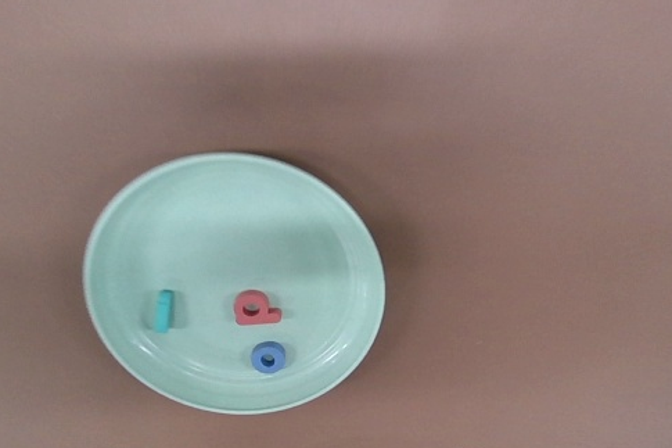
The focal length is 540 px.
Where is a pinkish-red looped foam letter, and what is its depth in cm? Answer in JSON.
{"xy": [251, 304], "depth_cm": 38.4}
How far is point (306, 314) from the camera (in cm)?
38.9
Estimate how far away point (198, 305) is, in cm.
38.5
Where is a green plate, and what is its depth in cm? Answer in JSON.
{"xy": [208, 228], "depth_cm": 36.0}
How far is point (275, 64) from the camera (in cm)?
32.2
